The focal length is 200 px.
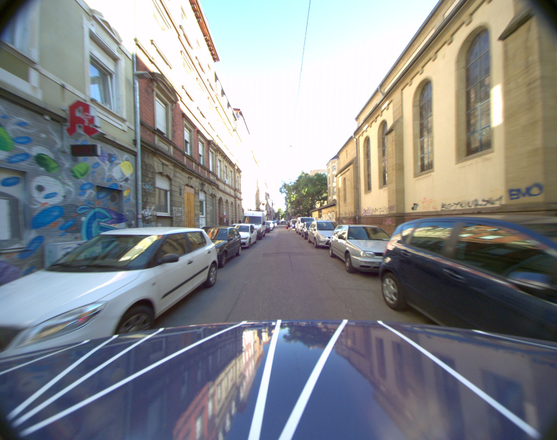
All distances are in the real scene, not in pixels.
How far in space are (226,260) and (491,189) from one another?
30.2ft

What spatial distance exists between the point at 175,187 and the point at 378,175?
42.2ft

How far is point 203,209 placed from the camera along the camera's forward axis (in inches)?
587

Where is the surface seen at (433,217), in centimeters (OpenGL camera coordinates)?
(670, 18, -850)

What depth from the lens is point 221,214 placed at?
19.2 m

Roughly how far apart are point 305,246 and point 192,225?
7424mm

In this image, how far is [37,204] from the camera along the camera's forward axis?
463cm

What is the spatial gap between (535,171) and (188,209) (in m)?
13.9

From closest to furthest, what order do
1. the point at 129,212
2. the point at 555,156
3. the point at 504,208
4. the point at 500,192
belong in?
1. the point at 555,156
2. the point at 504,208
3. the point at 500,192
4. the point at 129,212

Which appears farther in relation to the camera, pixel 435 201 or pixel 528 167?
pixel 435 201

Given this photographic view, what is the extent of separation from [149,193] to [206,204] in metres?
6.61

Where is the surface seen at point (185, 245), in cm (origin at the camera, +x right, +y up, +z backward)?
(-190, -46, -395)

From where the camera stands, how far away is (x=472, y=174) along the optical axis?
270 inches

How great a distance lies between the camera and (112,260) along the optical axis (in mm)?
3678

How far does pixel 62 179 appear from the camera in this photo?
5.18m

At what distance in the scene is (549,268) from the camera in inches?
58.6

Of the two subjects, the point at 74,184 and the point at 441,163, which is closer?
the point at 74,184

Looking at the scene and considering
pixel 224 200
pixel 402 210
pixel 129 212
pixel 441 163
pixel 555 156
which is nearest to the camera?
pixel 555 156

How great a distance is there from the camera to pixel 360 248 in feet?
18.5

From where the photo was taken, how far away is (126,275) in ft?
8.80

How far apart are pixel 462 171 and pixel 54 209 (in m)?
12.8

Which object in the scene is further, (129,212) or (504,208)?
(129,212)

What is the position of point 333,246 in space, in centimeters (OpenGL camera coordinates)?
(206, -93, -749)
